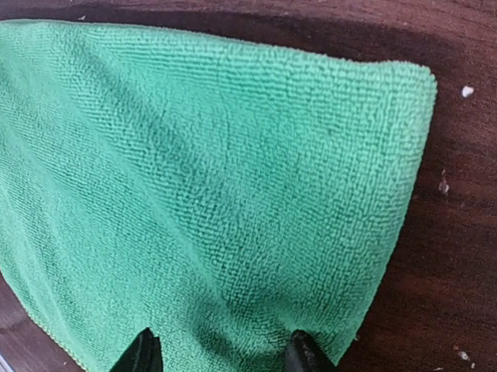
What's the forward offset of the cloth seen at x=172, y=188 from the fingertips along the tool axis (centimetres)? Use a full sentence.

The axial distance from the jaws to the cloth seen at x=172, y=188 is 2.2 centimetres.

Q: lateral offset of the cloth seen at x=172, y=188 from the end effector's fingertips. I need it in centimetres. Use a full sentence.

Lining my fingers up with the cloth seen at x=172, y=188 takes a sideways move of 1.4 centimetres left.

